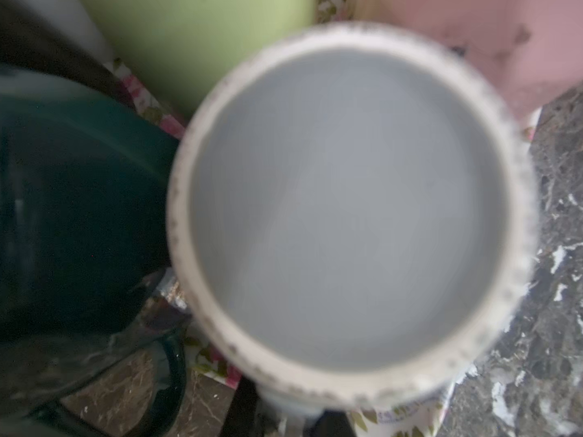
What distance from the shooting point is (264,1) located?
0.231ft

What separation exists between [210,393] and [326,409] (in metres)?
0.106

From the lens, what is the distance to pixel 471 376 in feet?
0.461

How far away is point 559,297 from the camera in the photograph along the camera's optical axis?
14.0 cm

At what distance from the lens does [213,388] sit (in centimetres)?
14.7

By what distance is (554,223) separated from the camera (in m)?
0.142

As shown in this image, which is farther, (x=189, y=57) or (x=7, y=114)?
(x=189, y=57)

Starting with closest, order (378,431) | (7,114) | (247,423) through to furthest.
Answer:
(7,114) < (247,423) < (378,431)

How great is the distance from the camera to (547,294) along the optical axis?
14.0 centimetres

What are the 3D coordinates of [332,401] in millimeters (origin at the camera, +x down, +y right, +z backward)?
(35, 8, -57)

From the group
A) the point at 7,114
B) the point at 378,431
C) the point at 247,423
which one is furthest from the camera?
the point at 378,431

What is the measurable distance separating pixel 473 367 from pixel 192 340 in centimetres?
14.3

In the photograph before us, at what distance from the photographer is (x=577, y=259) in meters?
0.140

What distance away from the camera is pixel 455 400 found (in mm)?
141

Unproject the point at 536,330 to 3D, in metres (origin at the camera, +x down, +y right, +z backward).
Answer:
(0.052, 0.122, -0.140)

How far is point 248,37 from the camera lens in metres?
0.076

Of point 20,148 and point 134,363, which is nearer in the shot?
point 20,148

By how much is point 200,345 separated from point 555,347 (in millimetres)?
178

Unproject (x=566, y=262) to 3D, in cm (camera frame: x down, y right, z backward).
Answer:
(2.0, 13.8, -14.0)

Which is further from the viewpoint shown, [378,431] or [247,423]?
[378,431]

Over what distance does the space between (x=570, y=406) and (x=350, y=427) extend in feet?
0.482

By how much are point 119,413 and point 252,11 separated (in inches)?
7.49

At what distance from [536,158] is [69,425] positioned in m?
0.211
